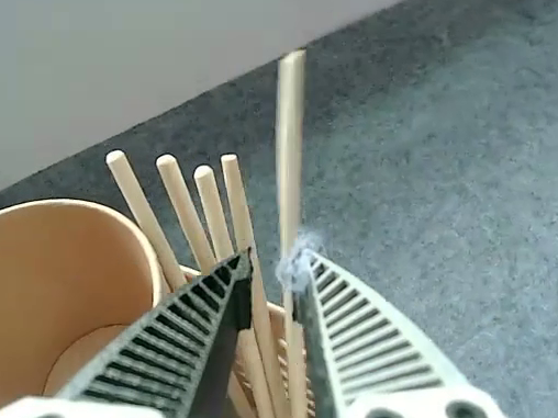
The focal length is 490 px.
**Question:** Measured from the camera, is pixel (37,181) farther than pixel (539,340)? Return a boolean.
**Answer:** true

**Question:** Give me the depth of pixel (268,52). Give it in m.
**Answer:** 0.475 m

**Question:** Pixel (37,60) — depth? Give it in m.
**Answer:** 0.345 m

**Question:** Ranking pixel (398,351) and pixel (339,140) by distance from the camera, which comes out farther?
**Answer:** pixel (339,140)

